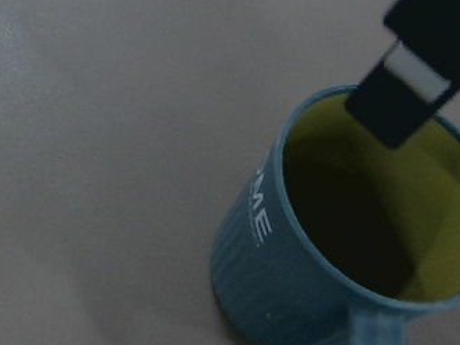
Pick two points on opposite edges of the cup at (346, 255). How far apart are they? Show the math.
Real span ~ 7.9 cm
Endpoints: (249, 183), (425, 314)
Apparent span = sqrt((425 - 249)**2 + (314 - 183)**2) = 219 px
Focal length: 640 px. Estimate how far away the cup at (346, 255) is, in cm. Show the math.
Distance = focal length * real span / apparent span = 640 * 7.9 / 219 = 23.1 cm
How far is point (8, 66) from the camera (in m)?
0.346
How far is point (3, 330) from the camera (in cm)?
27.0
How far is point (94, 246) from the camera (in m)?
0.297
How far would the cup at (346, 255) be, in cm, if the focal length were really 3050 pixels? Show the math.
Distance = focal length * real span / apparent span = 3050 * 7.9 / 219 = 110.0 cm
